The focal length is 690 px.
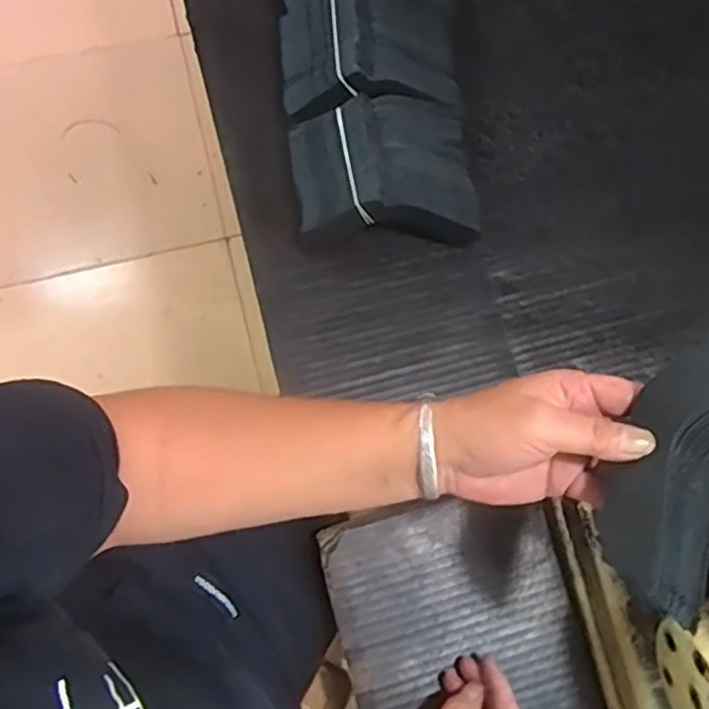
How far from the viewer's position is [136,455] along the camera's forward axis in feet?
1.249

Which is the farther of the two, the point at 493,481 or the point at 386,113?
the point at 386,113

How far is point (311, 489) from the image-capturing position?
1.266 ft

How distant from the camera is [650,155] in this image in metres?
0.632

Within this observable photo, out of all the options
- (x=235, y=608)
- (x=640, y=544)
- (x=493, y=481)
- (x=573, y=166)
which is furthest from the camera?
(x=573, y=166)

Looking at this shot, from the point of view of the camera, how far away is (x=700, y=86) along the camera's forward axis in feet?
2.117

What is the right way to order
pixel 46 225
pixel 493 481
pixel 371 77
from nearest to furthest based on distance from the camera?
pixel 493 481, pixel 371 77, pixel 46 225

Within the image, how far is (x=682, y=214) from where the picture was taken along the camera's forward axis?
61.2cm

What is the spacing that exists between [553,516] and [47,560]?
0.374m

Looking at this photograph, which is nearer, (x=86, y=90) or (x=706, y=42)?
(x=706, y=42)

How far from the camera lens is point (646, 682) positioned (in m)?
0.465

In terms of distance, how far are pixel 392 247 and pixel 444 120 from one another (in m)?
0.119

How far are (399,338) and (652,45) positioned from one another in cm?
38.8

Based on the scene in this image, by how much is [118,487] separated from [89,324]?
43.83 inches

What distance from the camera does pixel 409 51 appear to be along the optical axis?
0.594 meters

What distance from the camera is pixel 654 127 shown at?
0.637 metres

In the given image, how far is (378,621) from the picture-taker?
0.527 metres

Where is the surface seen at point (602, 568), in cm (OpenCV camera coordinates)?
(17.8, 15.3, 48.7)

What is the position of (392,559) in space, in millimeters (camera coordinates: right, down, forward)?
(30, 160, 536)

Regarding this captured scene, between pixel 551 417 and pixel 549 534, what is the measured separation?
226 mm

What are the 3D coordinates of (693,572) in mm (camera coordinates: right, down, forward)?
(162, 104, 323)

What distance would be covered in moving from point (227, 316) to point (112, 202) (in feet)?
1.097
